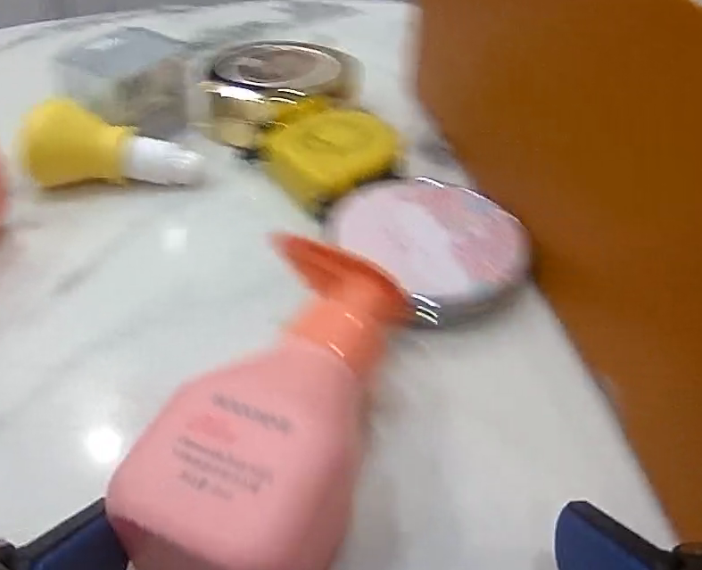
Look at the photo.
- farther from lens, point [501, 84] or point [414, 144]: point [414, 144]
- farther from lens, point [532, 518] or point [453, 176]: point [453, 176]
- farther from lens, point [397, 402] or point [162, 53]: point [162, 53]
- point [44, 28] z-depth (inches): 17.7
